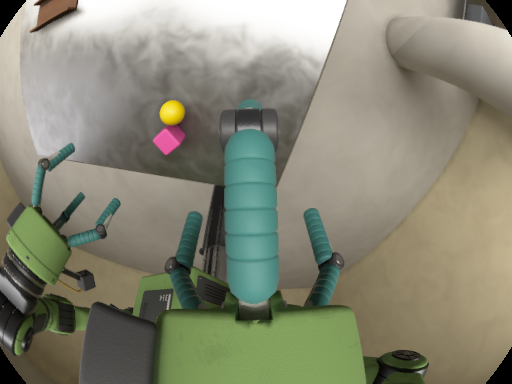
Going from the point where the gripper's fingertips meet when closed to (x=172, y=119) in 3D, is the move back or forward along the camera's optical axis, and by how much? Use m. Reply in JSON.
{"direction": "forward", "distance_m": 0.173}

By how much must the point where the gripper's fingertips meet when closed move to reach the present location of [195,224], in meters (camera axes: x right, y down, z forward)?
(-0.045, 0.029, 0.004)

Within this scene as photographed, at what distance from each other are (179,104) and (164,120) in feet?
0.142

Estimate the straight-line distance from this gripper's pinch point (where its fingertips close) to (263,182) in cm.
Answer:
9.0

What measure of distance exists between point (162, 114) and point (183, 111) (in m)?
0.043

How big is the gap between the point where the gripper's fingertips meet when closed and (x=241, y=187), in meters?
0.092

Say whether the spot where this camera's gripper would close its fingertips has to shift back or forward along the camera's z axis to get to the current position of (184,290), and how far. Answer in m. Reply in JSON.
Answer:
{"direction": "back", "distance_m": 0.042}

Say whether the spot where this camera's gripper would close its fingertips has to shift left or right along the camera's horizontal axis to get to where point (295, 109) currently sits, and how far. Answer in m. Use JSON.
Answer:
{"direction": "right", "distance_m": 0.087}

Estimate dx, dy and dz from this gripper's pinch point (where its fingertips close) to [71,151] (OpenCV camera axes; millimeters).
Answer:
(-227, -47, 3)

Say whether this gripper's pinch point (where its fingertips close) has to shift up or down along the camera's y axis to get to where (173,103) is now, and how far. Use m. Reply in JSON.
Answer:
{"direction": "up", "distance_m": 0.169}

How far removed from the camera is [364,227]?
216.1 cm

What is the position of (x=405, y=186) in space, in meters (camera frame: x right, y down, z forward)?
(1.827, -0.067, 1.673)

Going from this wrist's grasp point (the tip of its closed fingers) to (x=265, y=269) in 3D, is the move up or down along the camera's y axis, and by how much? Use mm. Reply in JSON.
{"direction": "down", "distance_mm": 21}

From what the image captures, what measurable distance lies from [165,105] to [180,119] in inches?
1.71

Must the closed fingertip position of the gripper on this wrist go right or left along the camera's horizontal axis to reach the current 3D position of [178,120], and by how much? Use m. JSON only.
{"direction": "left", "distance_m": 0.152}

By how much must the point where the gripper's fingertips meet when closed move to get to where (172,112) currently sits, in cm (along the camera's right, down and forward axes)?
(-15.7, -15.0, 16.5)

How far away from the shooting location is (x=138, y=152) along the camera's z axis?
0.399m

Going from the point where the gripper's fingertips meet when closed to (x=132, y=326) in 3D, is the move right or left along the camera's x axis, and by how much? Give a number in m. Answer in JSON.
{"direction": "left", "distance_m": 0.031}

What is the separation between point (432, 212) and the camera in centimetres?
161.9

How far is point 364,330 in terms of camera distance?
7.040ft
